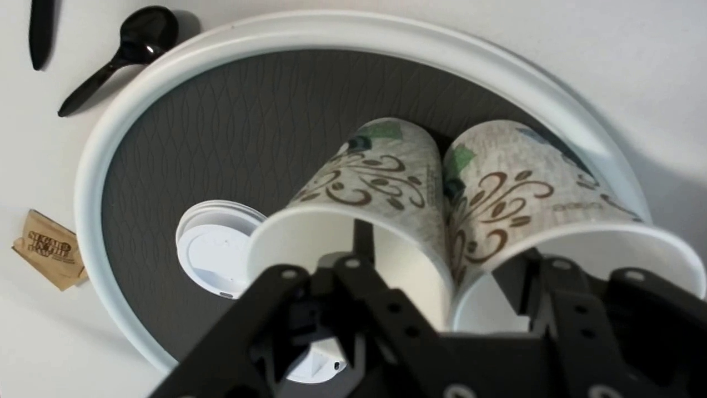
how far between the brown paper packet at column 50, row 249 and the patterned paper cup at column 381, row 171 35.2 centimetres
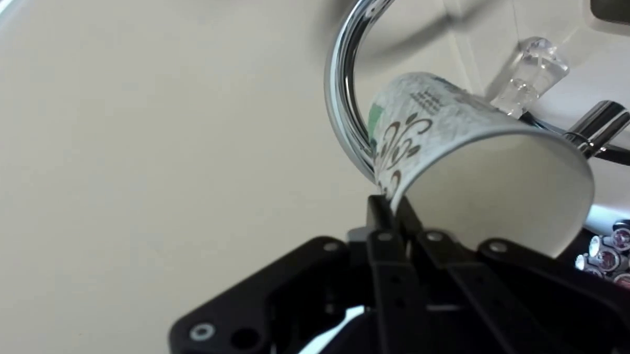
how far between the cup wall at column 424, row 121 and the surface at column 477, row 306 9.3 centimetres
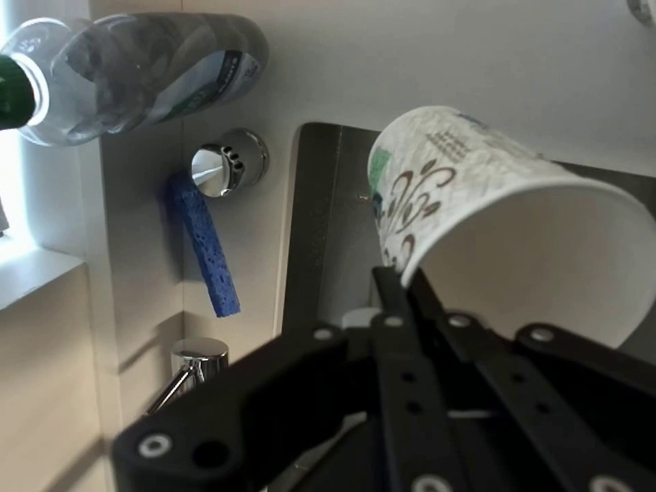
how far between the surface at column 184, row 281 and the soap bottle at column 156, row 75 26.7 centimetres
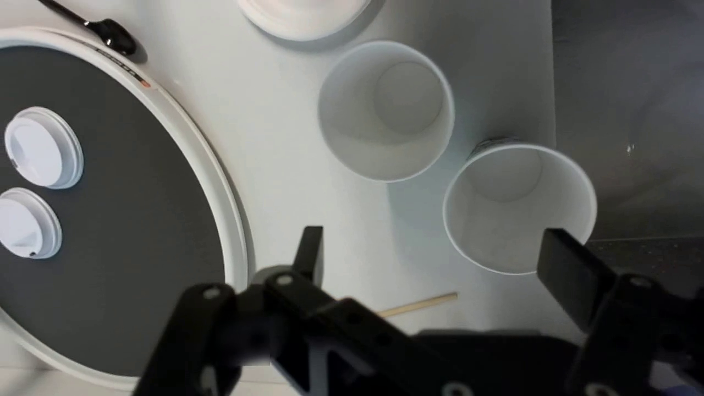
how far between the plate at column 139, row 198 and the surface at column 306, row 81 22.9 centimetres
